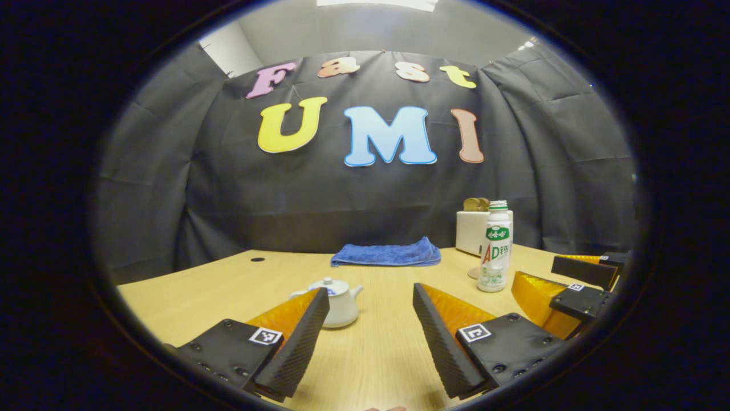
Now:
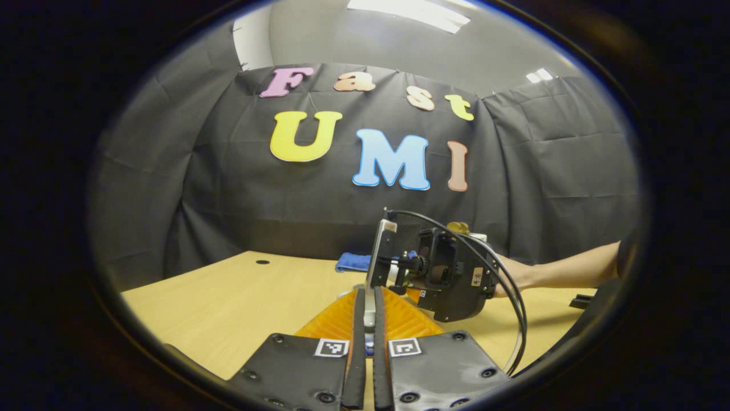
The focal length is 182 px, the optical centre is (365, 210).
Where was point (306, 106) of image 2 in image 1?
[291, 97]
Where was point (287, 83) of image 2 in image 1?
[271, 81]
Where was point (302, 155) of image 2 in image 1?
[289, 144]
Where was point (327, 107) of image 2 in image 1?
[311, 94]
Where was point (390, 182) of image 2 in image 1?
[388, 159]
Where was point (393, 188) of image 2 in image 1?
[393, 164]
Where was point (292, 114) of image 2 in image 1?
[277, 107]
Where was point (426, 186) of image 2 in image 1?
[433, 159]
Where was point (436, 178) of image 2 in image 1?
[443, 149]
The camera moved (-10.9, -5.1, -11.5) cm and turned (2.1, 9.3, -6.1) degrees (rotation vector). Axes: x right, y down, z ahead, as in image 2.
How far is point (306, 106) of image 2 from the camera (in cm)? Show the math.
Same point in image 1: (291, 97)
Lens distortion: too large to triangulate
Depth: about 78.7 cm
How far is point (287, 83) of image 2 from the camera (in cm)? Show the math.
Same point in image 1: (271, 81)
Lens distortion: too large to triangulate
Depth: about 77.5 cm
